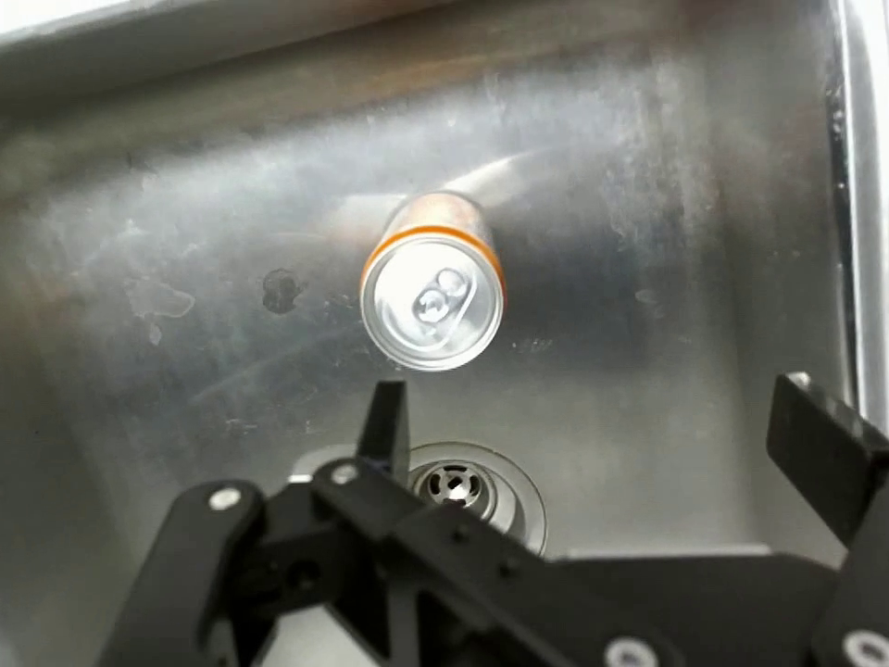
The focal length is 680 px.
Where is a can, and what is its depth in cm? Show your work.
Location: (432, 276)
Opposite edges: (360, 305), (499, 262)
Size in pixels = sqrt((499 - 360)**2 + (305 - 262)**2) = 145 px
True size ~ 5.3 cm
Depth = focal length * true size / size in pixels = 680 * 5.3 / 145 = 24.9 cm
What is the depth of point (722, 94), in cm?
29.2
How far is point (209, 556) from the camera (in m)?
0.10
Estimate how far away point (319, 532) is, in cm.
11.2
